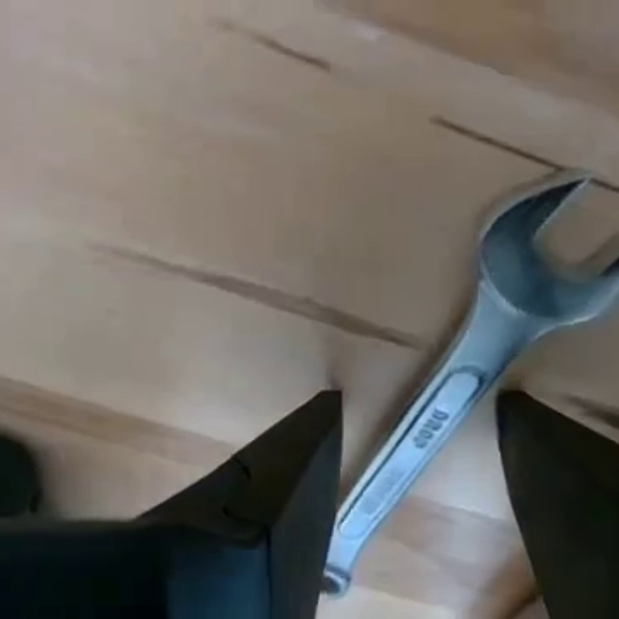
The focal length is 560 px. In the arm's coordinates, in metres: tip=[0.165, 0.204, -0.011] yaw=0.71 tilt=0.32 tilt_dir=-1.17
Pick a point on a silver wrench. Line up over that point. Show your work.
Silver wrench: at (480, 365)
Going straight down, the gripper lands at: (423, 407)
Gap right in the picture: about 0.008 m
Gap up in the picture: about 0.019 m
Picture right, in the arm's axes = (cos(yaw), sin(yaw)) = (cos(0.71), sin(0.71)) = (0.758, 0.652)
Picture up, in the arm's axes = (-sin(yaw), cos(yaw)) = (-0.652, 0.758)
Move = gap right * picture right + gap up * picture up = 0.008 * (0.758, 0.652) + 0.019 * (-0.652, 0.758) = (-0.006, 0.020) m
Target = tip + move = (0.165, 0.204) + (-0.006, 0.020) = (0.159, 0.224) m
Length of the move = sqrt((-0.006)^2 + 0.020^2) = 0.021 m
Lined up to begin with (within 0.02 m)? 0.021 >= 0.02, so no
